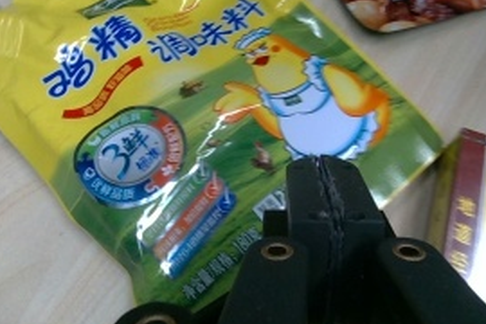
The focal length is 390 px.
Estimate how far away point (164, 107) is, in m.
0.155
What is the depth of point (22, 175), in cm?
16.3
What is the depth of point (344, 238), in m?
0.076
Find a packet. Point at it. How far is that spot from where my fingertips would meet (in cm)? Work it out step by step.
Where the fingertips would meet: pixel (320, 186), depth ≈ 11.2 cm
Packet: pixel (168, 78), depth ≈ 16.1 cm
Ahead = object depth − fingertip depth = 16.1 − 11.2 = 4.9 cm
Right of the fingertips ≈ -5.8 cm
Down from the fingertips ≈ -4.2 cm
Straight-line distance = √(ahead² + right² + down²) = √(4.9² + (-5.8)² + (-4.2)²) = 8.7 cm
